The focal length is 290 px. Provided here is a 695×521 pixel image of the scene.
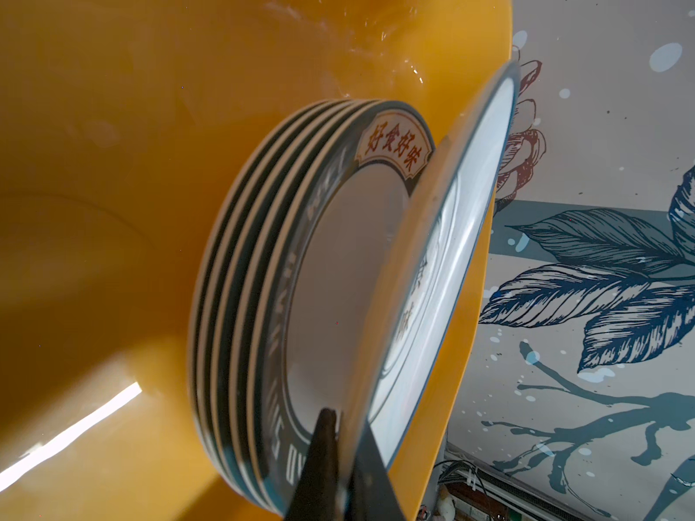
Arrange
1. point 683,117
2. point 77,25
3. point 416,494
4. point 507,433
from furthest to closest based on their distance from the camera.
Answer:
point 507,433 → point 683,117 → point 416,494 → point 77,25

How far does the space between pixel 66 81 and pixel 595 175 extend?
1.610ft

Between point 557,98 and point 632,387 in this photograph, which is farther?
point 632,387

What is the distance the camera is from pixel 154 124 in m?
0.084

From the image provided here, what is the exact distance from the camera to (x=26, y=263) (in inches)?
2.64

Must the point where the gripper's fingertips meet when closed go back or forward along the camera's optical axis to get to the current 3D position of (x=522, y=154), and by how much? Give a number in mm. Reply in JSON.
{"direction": "forward", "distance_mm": 314}

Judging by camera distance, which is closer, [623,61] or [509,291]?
[623,61]

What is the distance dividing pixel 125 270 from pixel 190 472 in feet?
0.270

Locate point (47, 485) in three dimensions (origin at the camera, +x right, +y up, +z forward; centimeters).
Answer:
(-8.1, -5.7, 7.8)

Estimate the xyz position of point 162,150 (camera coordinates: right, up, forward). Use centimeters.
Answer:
(-5.7, 3.2, 8.7)

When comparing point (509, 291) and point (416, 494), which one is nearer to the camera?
point (416, 494)

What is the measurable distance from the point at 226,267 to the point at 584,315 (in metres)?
0.530

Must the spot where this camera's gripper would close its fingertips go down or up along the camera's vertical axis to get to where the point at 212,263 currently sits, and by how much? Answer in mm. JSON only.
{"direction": "up", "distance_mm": 48}

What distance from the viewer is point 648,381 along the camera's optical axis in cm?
42.7

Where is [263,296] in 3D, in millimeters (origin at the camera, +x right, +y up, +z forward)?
(-22, -9, 76)

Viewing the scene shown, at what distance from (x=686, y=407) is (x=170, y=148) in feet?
2.125

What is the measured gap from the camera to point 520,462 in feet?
2.033

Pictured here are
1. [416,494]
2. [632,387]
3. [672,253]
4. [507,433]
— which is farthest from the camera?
[507,433]

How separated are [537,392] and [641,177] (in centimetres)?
35.9

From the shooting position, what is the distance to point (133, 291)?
88 mm

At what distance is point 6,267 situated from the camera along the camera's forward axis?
0.064m

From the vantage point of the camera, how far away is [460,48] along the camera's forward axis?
0.656ft

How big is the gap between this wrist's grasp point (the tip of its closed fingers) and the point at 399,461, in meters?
0.109

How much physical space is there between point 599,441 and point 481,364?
19.8cm

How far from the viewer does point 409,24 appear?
17.3cm

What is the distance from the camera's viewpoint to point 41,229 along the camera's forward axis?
68 mm

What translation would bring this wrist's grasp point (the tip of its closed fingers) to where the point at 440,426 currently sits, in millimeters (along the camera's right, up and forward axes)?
(64, -55, 104)
